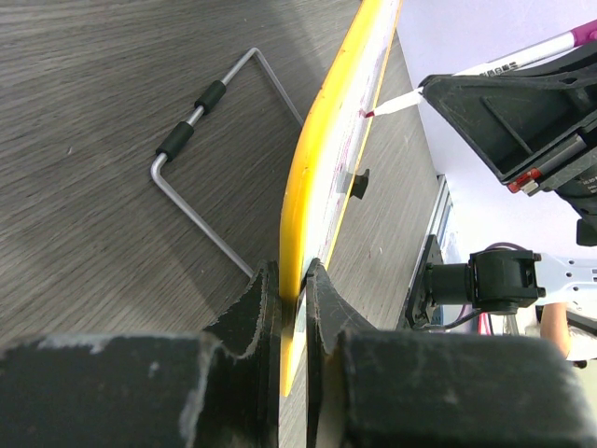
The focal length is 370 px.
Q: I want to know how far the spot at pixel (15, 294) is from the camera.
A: 144 millimetres.
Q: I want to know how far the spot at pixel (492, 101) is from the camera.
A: 230 millimetres.
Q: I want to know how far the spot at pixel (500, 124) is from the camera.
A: 236 millimetres.
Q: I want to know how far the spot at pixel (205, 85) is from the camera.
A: 242 millimetres.
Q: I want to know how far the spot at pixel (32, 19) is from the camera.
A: 161 millimetres.
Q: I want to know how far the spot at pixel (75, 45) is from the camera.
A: 174 millimetres.
